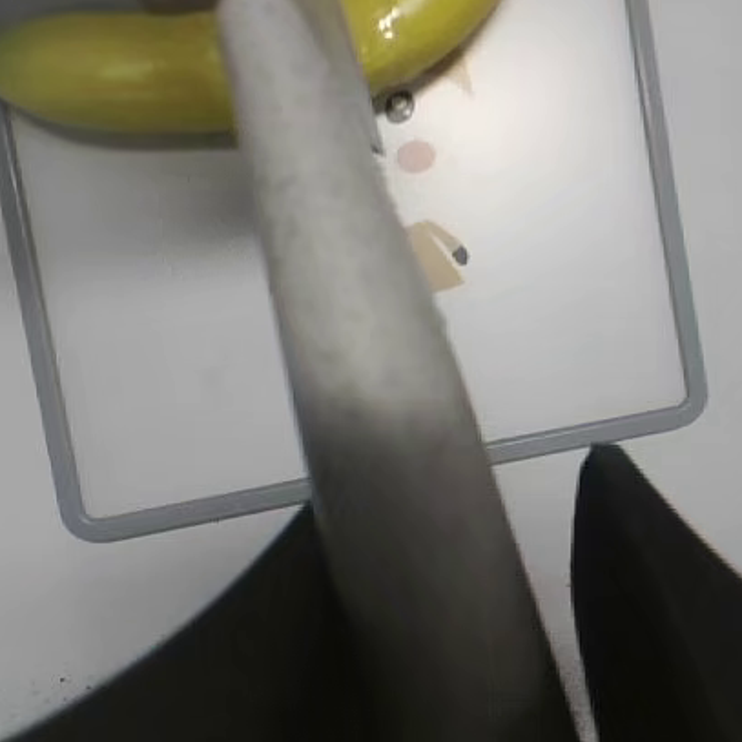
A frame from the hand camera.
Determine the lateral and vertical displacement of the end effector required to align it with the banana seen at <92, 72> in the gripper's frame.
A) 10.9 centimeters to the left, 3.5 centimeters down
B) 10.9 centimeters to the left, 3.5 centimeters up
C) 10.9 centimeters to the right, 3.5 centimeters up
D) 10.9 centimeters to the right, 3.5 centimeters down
B
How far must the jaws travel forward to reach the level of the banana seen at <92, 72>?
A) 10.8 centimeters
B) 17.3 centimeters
B
